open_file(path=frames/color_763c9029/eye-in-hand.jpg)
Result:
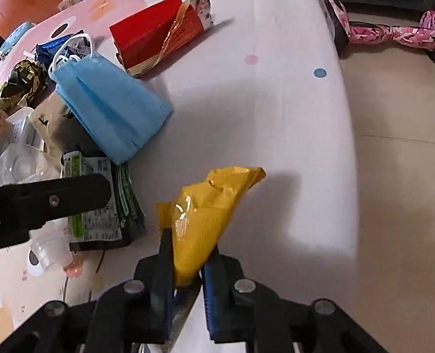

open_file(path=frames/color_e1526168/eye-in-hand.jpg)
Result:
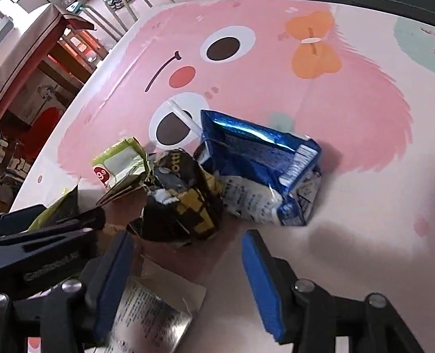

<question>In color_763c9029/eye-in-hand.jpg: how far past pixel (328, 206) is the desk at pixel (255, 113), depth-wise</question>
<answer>38 millimetres</answer>
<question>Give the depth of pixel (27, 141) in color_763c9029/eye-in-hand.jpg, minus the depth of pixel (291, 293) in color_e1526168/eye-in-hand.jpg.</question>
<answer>148 millimetres</answer>
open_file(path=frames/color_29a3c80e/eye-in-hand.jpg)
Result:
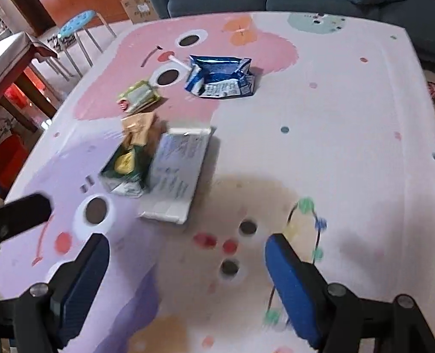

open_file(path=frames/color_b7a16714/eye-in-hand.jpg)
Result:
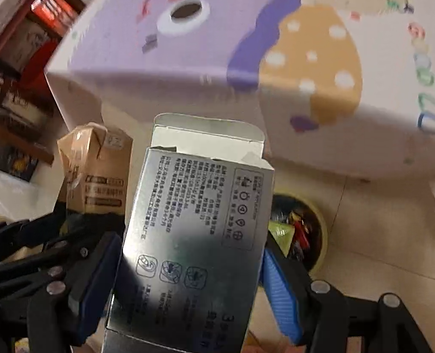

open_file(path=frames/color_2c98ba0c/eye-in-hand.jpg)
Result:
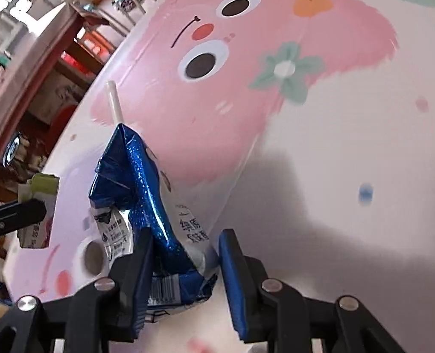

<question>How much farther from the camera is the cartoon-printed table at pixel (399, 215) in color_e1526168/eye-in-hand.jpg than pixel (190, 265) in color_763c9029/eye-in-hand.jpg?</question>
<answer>57 millimetres</answer>
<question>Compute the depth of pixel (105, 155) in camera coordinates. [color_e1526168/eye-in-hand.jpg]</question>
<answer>240 millimetres</answer>
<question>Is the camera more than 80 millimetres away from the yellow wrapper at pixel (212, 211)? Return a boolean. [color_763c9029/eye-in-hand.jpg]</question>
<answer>true</answer>
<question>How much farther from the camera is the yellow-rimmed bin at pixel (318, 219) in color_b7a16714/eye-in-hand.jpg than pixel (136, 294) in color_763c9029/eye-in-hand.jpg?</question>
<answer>484 millimetres</answer>
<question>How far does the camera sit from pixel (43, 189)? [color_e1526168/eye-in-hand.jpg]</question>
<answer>309 millimetres</answer>
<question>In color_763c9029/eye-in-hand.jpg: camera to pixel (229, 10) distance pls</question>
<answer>247 millimetres</answer>
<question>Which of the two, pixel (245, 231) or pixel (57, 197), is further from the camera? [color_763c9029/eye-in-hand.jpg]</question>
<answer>pixel (245, 231)</answer>
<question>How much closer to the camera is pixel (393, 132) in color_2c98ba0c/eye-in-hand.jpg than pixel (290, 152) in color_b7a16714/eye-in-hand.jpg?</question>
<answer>164 millimetres</answer>
